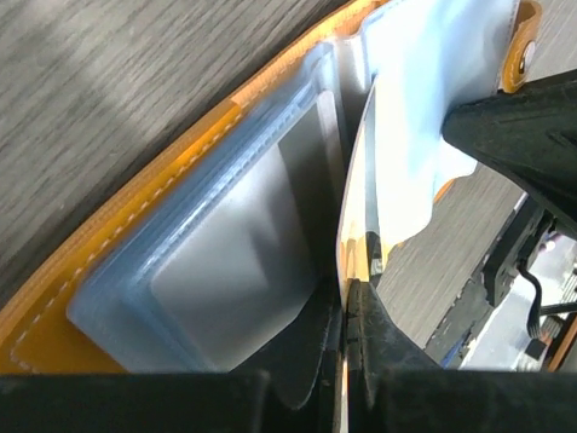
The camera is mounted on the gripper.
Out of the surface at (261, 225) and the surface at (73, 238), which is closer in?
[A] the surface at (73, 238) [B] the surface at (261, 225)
A
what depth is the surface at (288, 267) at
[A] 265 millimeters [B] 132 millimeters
B
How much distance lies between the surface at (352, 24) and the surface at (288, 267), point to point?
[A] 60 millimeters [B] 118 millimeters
A
